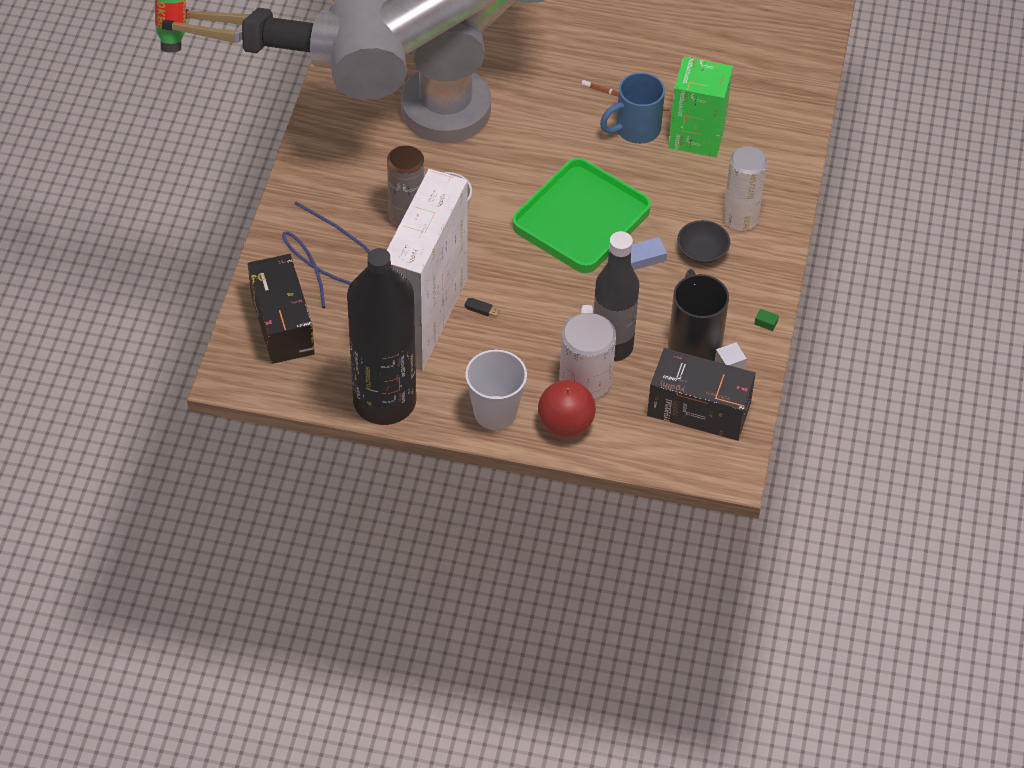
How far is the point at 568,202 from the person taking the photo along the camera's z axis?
3.62 metres

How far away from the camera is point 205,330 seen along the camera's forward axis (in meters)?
4.37

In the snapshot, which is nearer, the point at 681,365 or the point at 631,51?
the point at 681,365

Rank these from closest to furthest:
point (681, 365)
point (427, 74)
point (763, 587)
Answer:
point (681, 365) < point (427, 74) < point (763, 587)

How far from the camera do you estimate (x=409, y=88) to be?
3708 millimetres

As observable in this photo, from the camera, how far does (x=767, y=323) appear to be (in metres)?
3.48

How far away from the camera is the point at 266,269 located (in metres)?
3.45

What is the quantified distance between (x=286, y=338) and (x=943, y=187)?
1.67m

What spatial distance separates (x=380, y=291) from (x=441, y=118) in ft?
1.88

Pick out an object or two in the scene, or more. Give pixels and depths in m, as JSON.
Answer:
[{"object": "can", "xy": [403, 180], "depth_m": 3.494}, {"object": "box", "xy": [700, 106], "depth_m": 3.604}]

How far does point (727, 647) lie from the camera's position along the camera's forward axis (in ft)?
13.13

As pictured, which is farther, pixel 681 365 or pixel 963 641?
pixel 963 641

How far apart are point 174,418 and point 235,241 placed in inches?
16.00

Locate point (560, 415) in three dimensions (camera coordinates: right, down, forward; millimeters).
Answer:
(66, 43, 3321)

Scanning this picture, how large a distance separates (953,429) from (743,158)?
96.8 cm

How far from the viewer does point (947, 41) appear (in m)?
4.83

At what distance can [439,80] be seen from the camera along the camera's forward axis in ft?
11.79

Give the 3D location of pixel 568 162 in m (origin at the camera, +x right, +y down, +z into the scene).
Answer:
(0.084, -0.329, 3.648)
